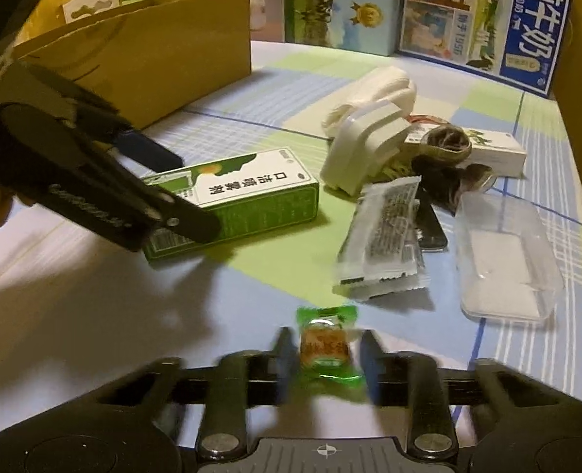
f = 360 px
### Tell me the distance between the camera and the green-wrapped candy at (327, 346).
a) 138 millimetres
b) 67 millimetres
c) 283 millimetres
a

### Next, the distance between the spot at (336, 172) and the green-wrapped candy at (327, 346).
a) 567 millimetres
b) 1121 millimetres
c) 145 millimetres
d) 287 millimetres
c

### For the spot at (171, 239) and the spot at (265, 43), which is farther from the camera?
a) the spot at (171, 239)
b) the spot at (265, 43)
b

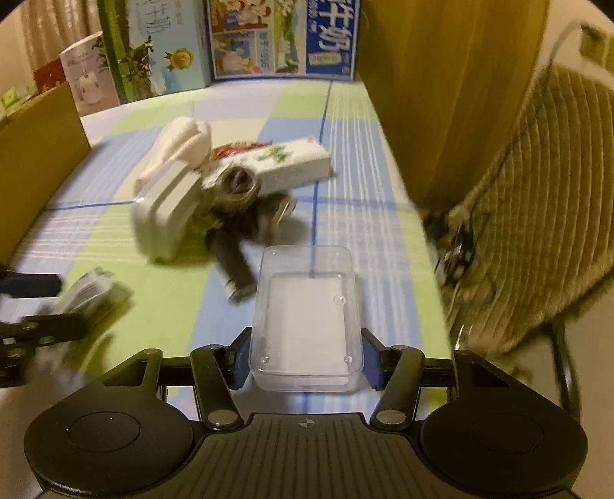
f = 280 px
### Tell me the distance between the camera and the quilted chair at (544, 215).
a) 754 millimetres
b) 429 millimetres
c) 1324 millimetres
b

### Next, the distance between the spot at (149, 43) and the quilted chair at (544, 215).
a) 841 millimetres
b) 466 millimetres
a

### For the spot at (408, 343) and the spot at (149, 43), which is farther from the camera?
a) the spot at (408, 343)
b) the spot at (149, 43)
b

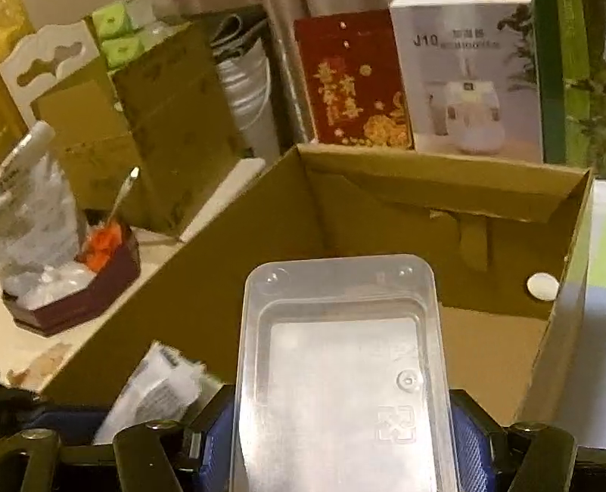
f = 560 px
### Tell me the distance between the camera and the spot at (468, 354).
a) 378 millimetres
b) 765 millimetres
a

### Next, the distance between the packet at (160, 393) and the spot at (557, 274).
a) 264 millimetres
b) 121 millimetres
a

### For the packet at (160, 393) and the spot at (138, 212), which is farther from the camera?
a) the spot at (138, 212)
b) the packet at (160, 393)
a

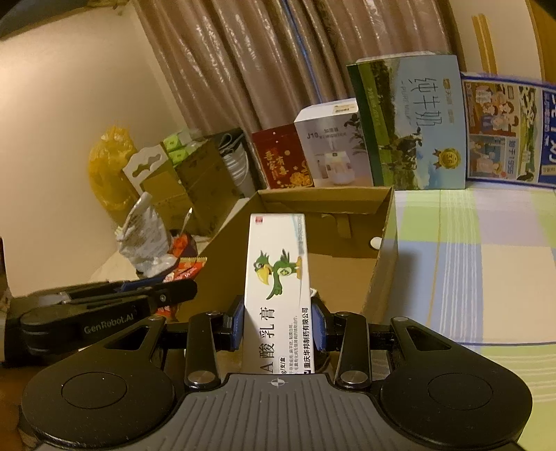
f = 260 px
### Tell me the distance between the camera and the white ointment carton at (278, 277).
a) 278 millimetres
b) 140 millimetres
b

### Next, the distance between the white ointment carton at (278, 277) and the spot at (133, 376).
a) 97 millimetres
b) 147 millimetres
a

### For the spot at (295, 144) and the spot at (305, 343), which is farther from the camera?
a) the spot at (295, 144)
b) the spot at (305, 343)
a

